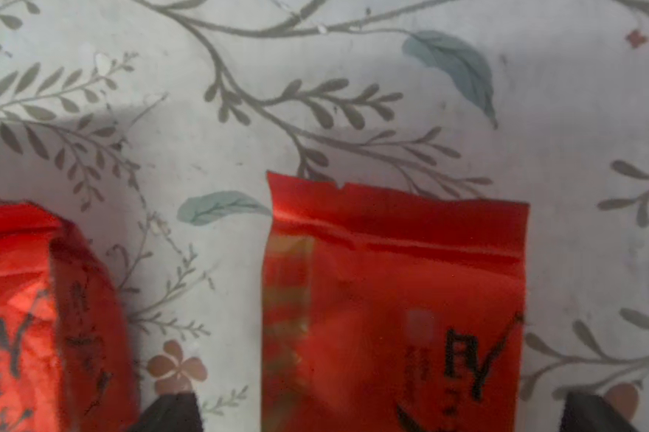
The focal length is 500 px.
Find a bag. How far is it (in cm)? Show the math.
Position in the image: (392, 274)
Opposite edges: (263, 384), (516, 397)
Apparent size = √((516 − 263)² + (397 − 384)²) = 253 px
True size ≈ 5.1 cm
Depth = focal length × true size / apparent size = 500 × 5.1 / 253 = 10.1 cm
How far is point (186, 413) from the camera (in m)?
0.09
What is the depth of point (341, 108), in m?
0.12
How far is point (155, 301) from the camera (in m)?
0.12
